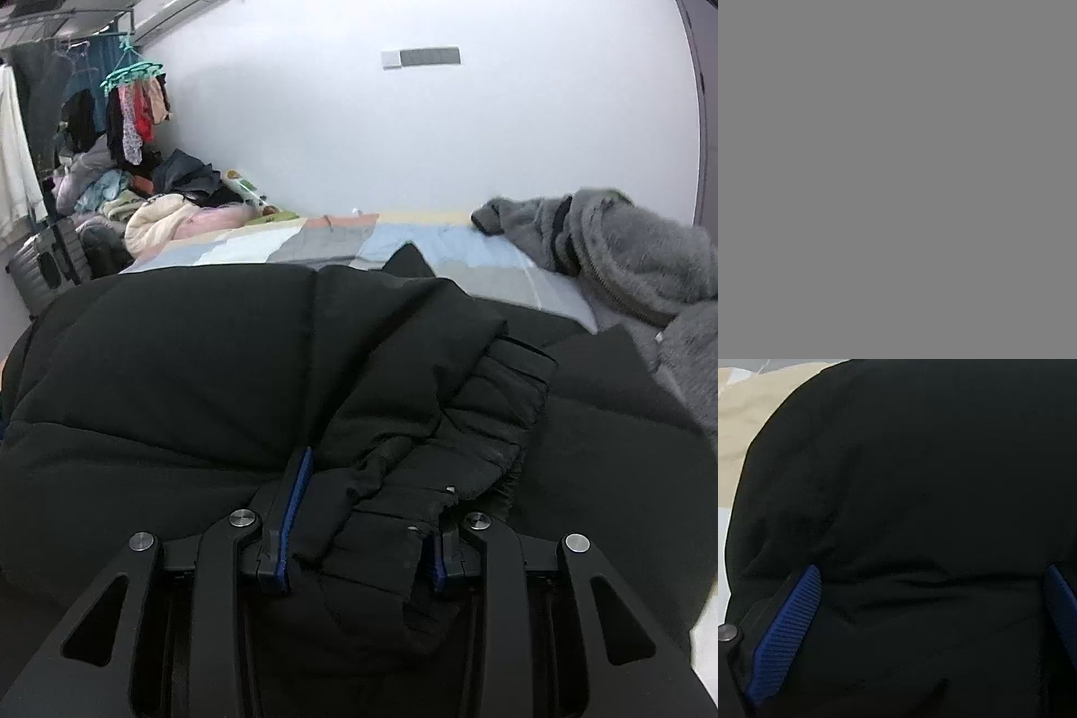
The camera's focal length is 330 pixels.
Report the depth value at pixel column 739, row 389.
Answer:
Approximately 12.8 inches.
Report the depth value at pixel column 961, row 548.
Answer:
Approximately 4.1 inches.
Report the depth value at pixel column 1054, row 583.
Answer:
Approximately 3.8 inches.
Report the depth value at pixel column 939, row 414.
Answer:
Approximately 4.0 inches.
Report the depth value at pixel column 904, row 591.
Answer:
Approximately 4.3 inches.
